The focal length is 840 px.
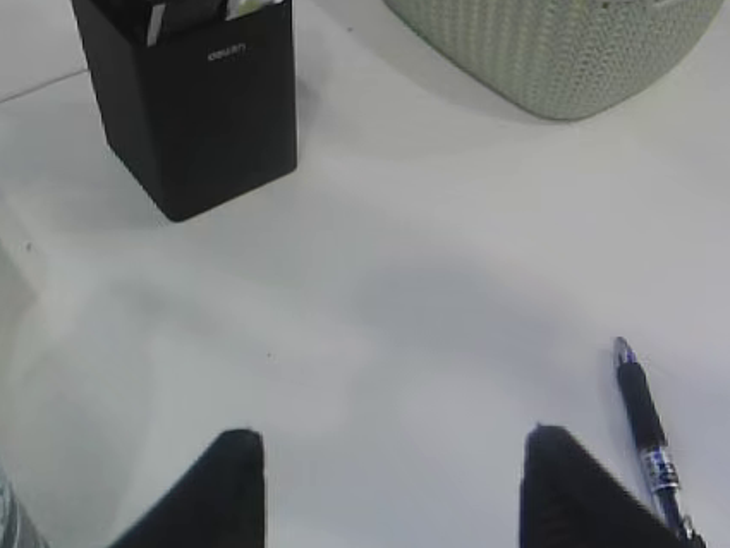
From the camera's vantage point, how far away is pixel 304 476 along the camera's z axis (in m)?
0.34

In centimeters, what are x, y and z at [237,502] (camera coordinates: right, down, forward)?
(-1.5, 2.7, 10.0)

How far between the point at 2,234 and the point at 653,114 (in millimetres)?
358

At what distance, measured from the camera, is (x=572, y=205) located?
43.9 centimetres

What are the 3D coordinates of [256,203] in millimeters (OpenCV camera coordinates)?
(-55, -36, 431)

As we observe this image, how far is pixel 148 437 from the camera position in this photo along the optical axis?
345 mm

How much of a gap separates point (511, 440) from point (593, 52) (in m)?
0.21

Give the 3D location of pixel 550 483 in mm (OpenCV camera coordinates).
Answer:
(22, 25, 101)

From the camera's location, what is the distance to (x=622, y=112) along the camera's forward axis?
48.9 cm

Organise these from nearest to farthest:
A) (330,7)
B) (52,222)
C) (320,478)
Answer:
(320,478), (52,222), (330,7)

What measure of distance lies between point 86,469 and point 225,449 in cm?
24.7

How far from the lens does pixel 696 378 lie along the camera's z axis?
1.222 ft

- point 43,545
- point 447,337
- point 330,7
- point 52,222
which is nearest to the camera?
point 43,545

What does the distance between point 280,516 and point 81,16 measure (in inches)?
9.26

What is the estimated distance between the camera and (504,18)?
443mm

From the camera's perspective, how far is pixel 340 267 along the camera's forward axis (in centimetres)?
40.6

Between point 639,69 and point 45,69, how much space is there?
33.7cm

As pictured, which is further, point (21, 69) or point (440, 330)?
point (21, 69)

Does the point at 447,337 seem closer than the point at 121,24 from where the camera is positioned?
No

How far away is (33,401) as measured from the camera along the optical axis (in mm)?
354

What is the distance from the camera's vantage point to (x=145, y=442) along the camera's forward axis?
343 mm

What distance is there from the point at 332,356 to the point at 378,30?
0.819ft

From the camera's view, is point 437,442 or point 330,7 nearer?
point 437,442
